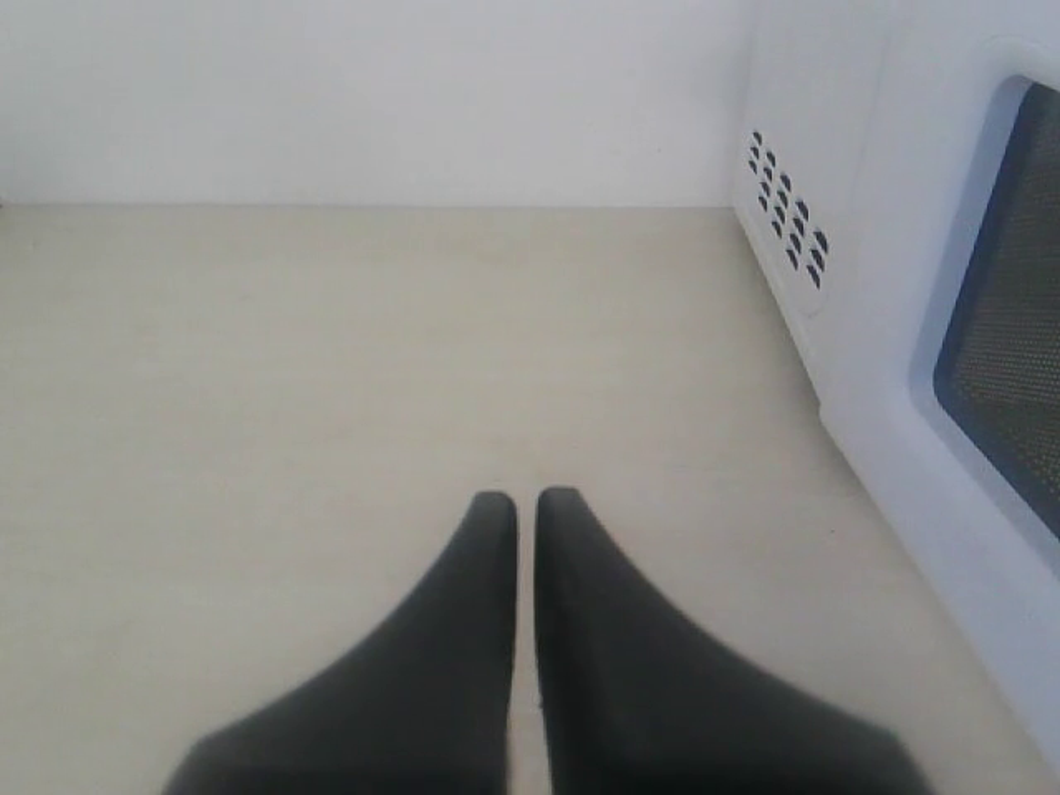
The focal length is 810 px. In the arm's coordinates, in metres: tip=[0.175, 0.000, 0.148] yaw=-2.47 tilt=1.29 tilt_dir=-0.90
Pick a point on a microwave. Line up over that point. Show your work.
Microwave: at (896, 186)
Going straight down, the gripper lands: below the picture
Gap right in the picture ≈ 0.154 m
Gap up in the picture ≈ 0.247 m
Picture right, in the arm's axes = (cos(yaw), sin(yaw)) = (cos(-2.47), sin(-2.47)) = (-0.783, -0.622)
Picture up, in the arm's axes = (-sin(yaw), cos(yaw)) = (0.622, -0.783)
Move = gap right · picture right + gap up · picture up = 0.154 · (-0.783, -0.622) + 0.247 · (0.622, -0.783) = (0.033, -0.289) m
Target = tip + move = (0.175, 0.000) + (0.033, -0.289) = (0.208, -0.289) m
Length of the move = √(0.033² + (-0.289)²) = 0.291 m
Lined up already (within 0.02 m)? 0.291 ≥ 0.02, so no
